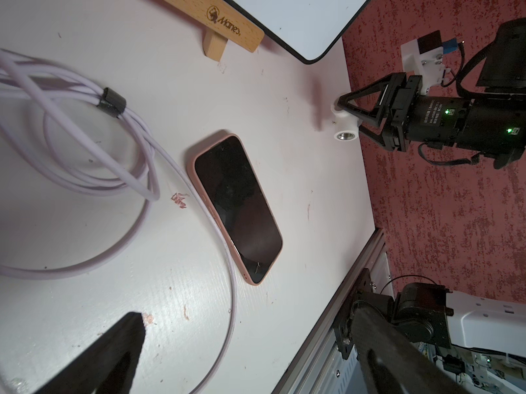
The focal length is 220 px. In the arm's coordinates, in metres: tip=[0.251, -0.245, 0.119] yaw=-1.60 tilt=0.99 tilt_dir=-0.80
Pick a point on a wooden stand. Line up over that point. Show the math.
Wooden stand: at (231, 29)
Spot straight below the gripper: (145, 284)
Error right in the image ≈ 0.035 m
Error up in the image ≈ 0.199 m
Image right, in the arm's axes = (cos(yaw), sin(yaw)) = (cos(-1.60), sin(-1.60)) = (-0.029, -1.000)
Image up, in the arm's axes = (-sin(yaw), cos(yaw)) = (1.000, -0.029)
Move = error right × image right + error up × image up = 0.035 × (-0.029, -1.000) + 0.199 × (1.000, -0.029) = (0.198, -0.041) m
Goal = tip + move = (0.251, -0.245) + (0.198, -0.041) = (0.449, -0.286) m
Distance to move = √(0.198² + (-0.041)²) = 0.202 m
Lined up before the move (within 0.02 m)? 0.202 ≥ 0.02, so no
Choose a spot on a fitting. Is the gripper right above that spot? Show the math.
Fitting: at (343, 131)
Spot straight below the gripper: (145, 284)
Error right in the image ≈ 0.305 m
Error up in the image ≈ 0.204 m
Image right, in the arm's axes = (cos(yaw), sin(yaw)) = (cos(-1.60), sin(-1.60)) = (-0.029, -1.000)
Image up, in the arm's axes = (-sin(yaw), cos(yaw)) = (1.000, -0.029)
Move = error right × image right + error up × image up = 0.305 × (-0.029, -1.000) + 0.204 × (1.000, -0.029) = (0.195, -0.311) m
Goal = tip + move = (0.251, -0.245) + (0.195, -0.311) = (0.446, -0.556) m
Distance to move = √(0.195² + (-0.311)²) = 0.367 m
Lined up (within 0.02 m)? 0.367 ≥ 0.02, so no
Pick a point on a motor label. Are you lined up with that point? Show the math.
Motor label: at (435, 115)
Spot straight below the gripper: (145, 284)
Error right in the image ≈ 0.283 m
Error up in the image ≈ 0.177 m
Image right, in the arm's axes = (cos(yaw), sin(yaw)) = (cos(-1.60), sin(-1.60)) = (-0.029, -1.000)
Image up, in the arm's axes = (-sin(yaw), cos(yaw)) = (1.000, -0.029)
Move = error right × image right + error up × image up = 0.283 × (-0.029, -1.000) + 0.177 × (1.000, -0.029) = (0.169, -0.288) m
Goal = tip + move = (0.251, -0.245) + (0.169, -0.288) = (0.420, -0.533) m
Distance to move = √(0.169² + (-0.288)²) = 0.334 m
Lined up (within 0.02 m)? 0.334 ≥ 0.02, so no
